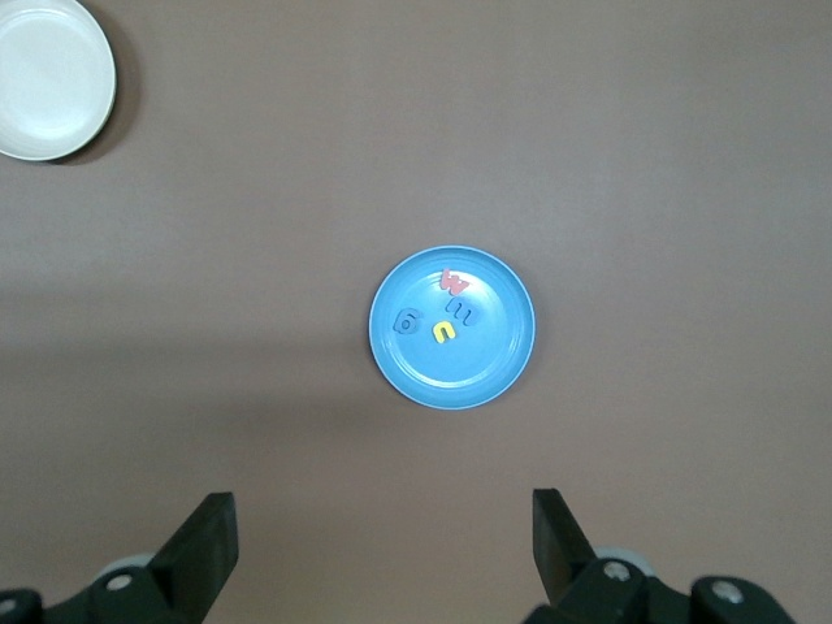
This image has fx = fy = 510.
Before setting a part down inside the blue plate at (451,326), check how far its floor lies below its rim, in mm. 16
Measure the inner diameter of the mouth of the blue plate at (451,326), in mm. 183
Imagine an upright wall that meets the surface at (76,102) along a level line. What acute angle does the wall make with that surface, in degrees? 90
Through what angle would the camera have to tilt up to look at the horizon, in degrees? 85
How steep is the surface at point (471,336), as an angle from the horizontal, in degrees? 1
